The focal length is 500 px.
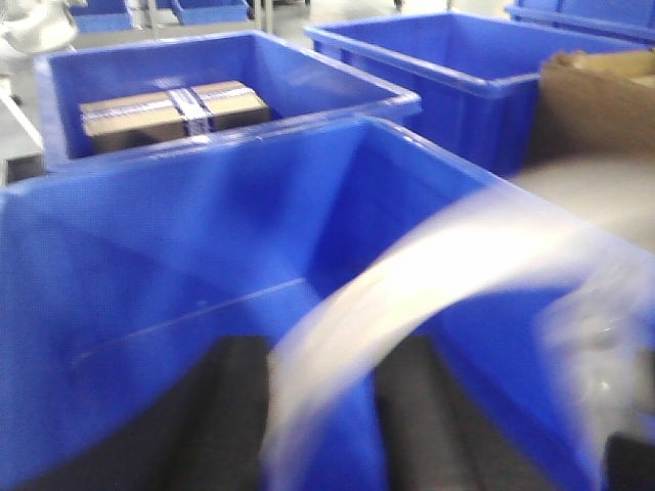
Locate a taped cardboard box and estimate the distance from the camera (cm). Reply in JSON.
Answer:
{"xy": [174, 107], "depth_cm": 79.6}

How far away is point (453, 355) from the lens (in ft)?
1.468

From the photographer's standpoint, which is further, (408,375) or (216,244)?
(216,244)

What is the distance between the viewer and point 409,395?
0.085 meters

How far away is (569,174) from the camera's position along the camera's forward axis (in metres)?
0.570

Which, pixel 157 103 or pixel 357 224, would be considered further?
pixel 157 103

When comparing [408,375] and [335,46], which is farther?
[335,46]

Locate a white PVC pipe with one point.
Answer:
[450,256]

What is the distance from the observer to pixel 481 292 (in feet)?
1.321

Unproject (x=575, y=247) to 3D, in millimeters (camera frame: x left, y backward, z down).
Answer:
(-170, -331, 16)

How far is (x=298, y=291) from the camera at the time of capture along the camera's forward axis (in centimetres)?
51.2

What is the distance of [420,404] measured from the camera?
0.272ft

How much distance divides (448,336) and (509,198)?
15.9 centimetres

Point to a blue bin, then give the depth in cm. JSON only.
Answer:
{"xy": [154, 266], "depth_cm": 44.9}

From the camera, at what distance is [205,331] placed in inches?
18.40

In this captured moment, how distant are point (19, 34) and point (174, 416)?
2378mm

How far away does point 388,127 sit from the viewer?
18.12 inches

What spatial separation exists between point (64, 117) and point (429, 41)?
0.703 metres

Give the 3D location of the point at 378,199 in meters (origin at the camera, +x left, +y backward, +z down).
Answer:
(-0.063, -0.494, -0.023)

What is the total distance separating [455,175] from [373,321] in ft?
0.464
